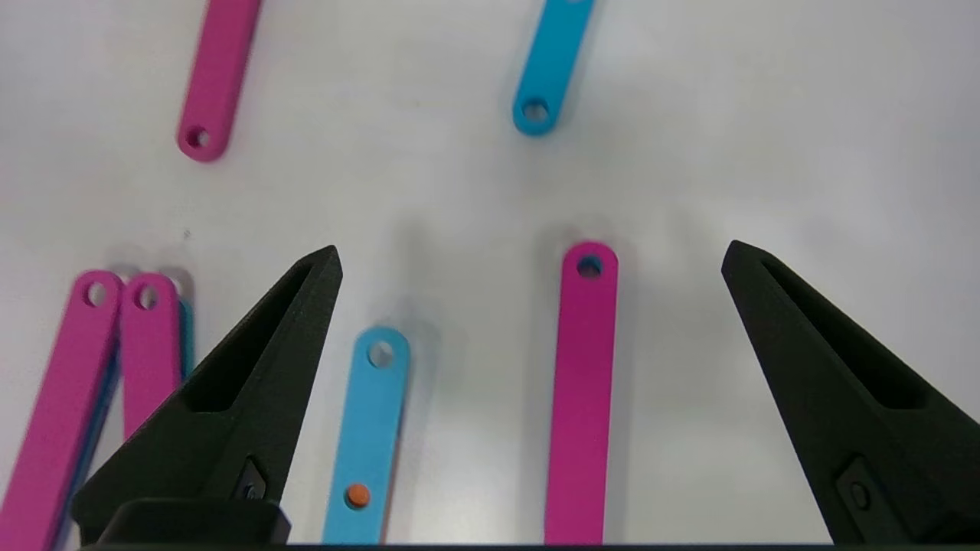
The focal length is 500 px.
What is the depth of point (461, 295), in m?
0.187
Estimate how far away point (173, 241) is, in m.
0.196
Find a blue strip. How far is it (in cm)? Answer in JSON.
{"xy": [368, 437], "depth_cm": 17.3}
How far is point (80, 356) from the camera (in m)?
0.181
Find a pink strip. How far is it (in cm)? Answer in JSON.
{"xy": [583, 399], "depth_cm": 16.9}
